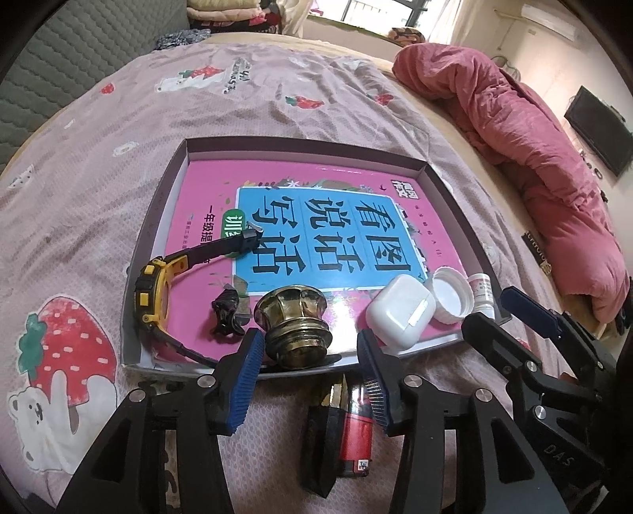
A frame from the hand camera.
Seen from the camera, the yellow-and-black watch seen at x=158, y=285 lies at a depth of 4.6 inches.
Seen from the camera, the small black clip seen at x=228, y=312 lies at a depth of 5.5 inches.
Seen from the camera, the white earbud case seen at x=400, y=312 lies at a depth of 6.2 inches.
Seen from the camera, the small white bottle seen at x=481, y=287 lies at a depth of 7.3 inches.
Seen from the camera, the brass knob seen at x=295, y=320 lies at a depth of 4.7 inches.
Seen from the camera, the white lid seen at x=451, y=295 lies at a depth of 7.6 inches.
